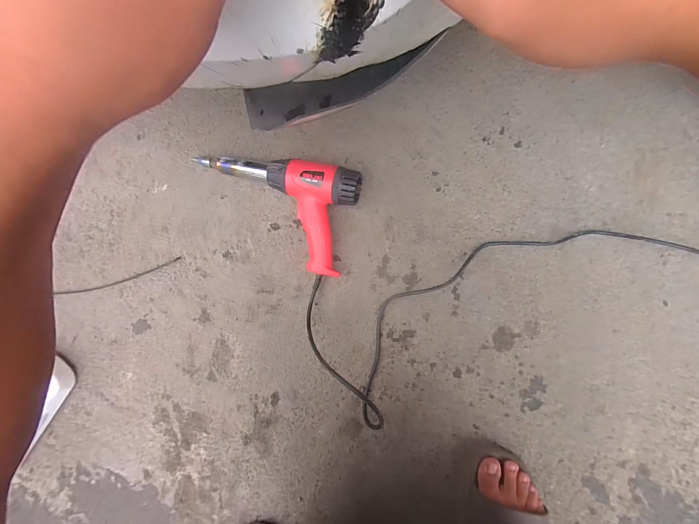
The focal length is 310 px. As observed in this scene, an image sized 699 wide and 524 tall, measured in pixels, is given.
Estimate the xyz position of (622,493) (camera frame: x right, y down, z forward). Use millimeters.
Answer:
(427, 361, 492)

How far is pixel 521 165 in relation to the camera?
0.554m

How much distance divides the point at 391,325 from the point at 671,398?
46.2 centimetres

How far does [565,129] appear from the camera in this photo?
0.554 m

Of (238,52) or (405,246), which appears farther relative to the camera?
(405,246)

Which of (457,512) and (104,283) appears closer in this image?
(457,512)

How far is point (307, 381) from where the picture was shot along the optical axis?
53.3cm

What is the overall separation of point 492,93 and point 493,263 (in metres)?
0.309

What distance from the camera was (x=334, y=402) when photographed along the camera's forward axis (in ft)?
1.731

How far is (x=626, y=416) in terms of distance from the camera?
50.4cm

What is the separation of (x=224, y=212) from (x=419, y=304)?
1.259 feet

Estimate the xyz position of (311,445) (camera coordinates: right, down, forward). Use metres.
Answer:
(-0.062, 0.305, 0.523)

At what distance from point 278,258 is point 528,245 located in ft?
1.414

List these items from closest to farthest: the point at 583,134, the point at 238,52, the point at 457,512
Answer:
the point at 238,52 → the point at 457,512 → the point at 583,134

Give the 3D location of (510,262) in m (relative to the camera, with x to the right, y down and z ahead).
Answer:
(0.275, 0.001, 0.536)

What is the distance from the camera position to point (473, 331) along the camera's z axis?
526 millimetres

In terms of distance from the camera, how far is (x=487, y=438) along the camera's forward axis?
0.506 m

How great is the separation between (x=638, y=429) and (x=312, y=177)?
2.152 feet

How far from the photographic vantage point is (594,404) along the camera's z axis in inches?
20.03

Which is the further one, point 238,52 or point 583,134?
point 583,134

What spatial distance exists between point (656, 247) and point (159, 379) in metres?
0.883

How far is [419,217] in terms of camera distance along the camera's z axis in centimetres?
55.6

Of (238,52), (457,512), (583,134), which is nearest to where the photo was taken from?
(238,52)
